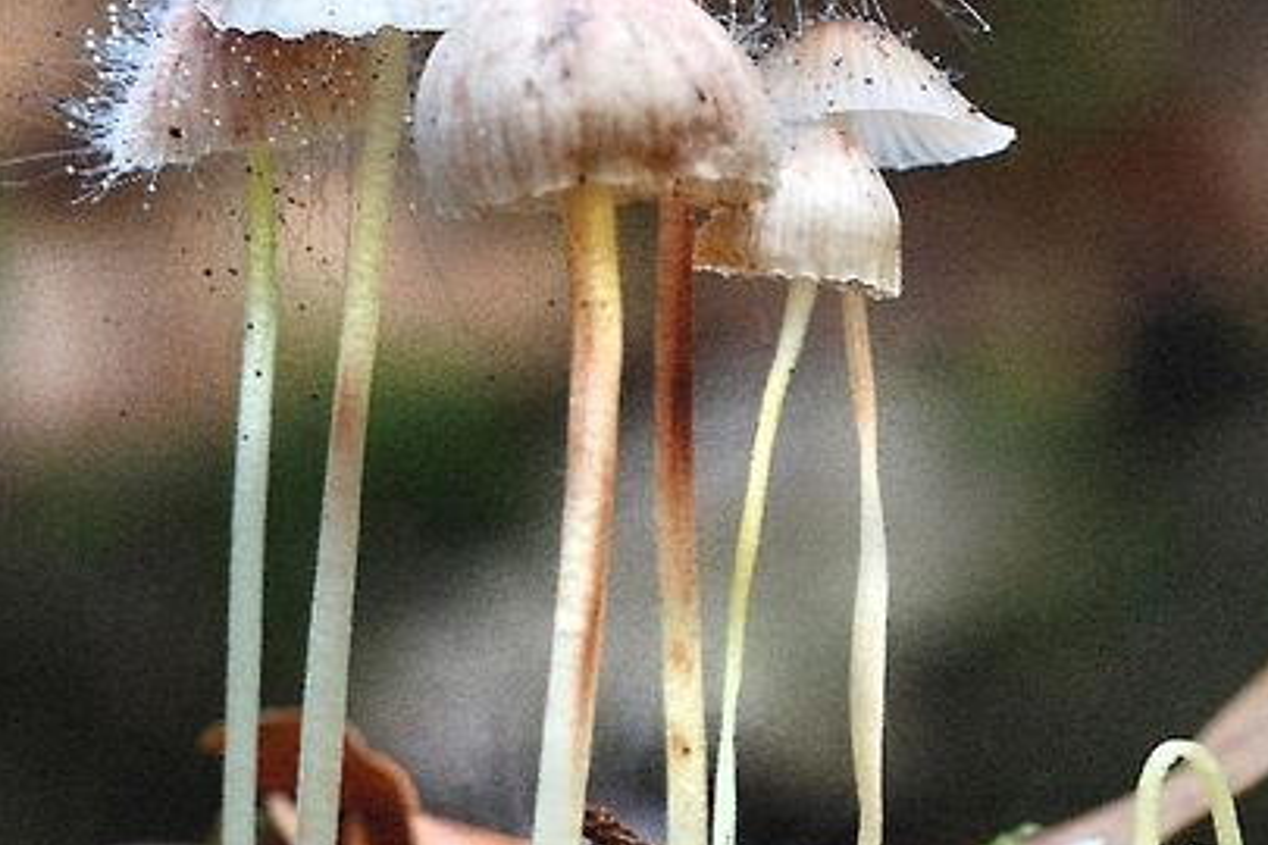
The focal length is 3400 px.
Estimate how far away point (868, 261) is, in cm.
15.3
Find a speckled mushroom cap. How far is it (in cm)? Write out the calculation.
Location: (590, 92)
Opposite edges: (421, 82), (765, 101)
Span in pixels = √((765 - 421)² + (101 - 82)²) = 345 px
True span ≈ 1.4 cm
Distance = focal length · true span / span in pixels = 3400 · 1.4 / 345 = 13.8 cm
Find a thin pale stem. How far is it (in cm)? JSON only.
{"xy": [684, 564], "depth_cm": 15.2}
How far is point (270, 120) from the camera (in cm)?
15.4
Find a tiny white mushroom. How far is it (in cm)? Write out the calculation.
Location: (878, 95)
Opposite edges: (771, 51), (1006, 145)
Span in pixels = √((1006 - 771)² + (145 - 51)²) = 253 px
True span ≈ 1.2 cm
Distance = focal length · true span / span in pixels = 3400 · 1.2 / 253 = 16.1 cm
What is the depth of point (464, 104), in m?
0.14
